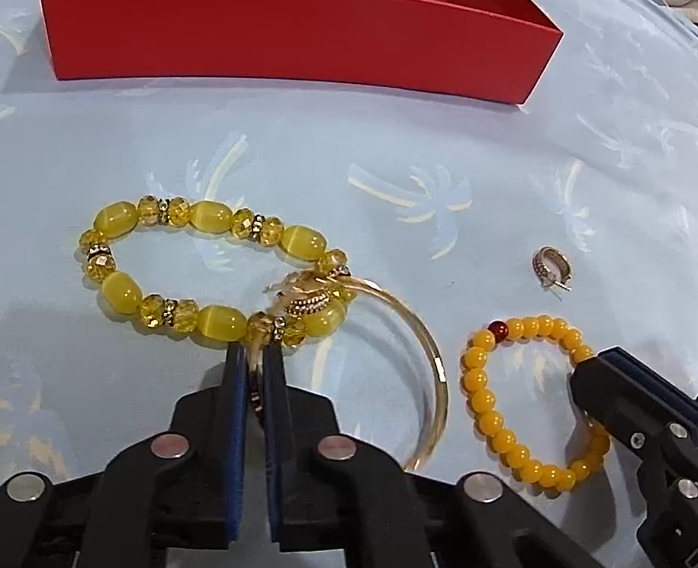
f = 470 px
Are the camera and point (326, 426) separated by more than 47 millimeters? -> yes
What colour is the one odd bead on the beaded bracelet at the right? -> Dark red
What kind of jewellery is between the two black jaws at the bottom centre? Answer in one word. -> Bangle
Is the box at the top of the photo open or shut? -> The box is open, with part of its inside showing.
